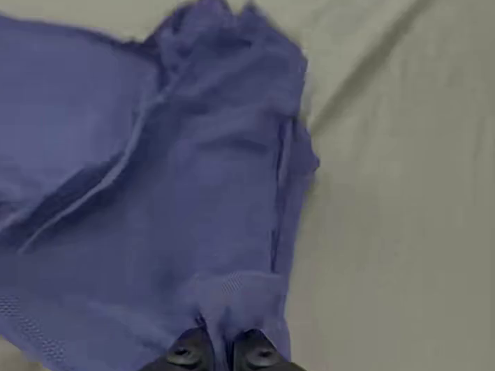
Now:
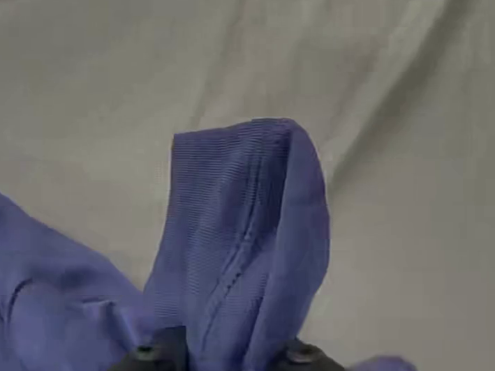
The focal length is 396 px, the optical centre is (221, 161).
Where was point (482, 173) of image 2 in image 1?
[370, 184]
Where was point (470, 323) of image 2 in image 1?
[359, 283]
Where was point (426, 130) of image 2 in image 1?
[329, 153]
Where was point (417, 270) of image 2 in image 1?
[317, 242]
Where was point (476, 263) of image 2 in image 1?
[363, 243]
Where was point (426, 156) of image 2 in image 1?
[327, 170]
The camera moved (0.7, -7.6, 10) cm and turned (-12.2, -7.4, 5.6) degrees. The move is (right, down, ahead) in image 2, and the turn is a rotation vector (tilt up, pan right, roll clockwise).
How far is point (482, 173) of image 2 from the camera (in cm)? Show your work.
Match in image 1: (370, 184)
Lens distortion: too large to triangulate
Estimated depth ≈ 23.0 cm
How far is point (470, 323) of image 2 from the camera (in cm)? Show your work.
Match in image 1: (359, 283)
Lens distortion: too large to triangulate
Estimated depth ≈ 19.6 cm
